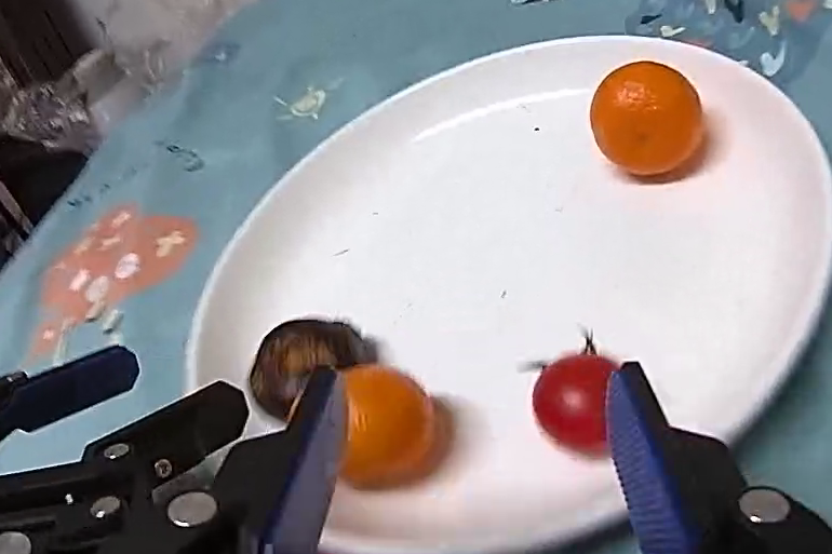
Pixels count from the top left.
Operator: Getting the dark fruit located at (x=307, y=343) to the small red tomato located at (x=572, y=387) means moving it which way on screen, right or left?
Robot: Right.
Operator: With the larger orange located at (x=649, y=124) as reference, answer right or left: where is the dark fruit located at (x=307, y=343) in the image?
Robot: Left.
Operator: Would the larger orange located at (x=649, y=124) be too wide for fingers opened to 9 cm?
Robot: No.
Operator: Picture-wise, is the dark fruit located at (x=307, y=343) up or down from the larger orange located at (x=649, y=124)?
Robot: Down.
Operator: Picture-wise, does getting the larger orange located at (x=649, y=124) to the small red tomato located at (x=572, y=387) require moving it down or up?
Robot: Down.
